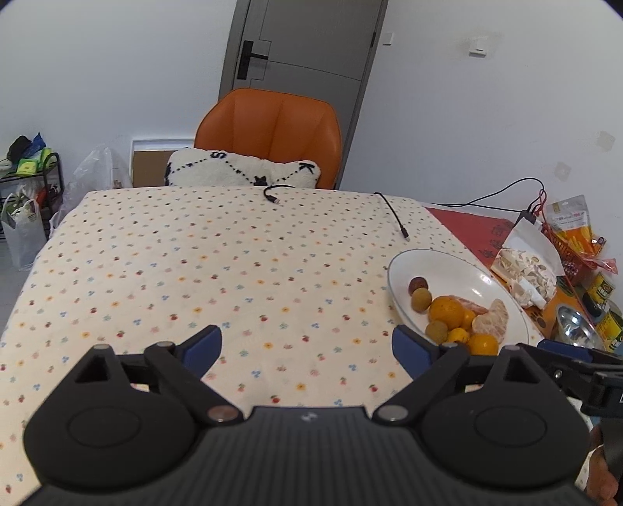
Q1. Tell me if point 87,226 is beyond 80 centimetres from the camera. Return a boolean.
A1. False

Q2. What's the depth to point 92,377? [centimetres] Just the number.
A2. 7.0

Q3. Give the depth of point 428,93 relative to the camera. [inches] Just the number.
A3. 44.8

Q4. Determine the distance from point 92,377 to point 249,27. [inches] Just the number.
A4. 68.0

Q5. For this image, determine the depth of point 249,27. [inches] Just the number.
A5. 46.2

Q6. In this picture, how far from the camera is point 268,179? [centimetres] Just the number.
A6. 84.5

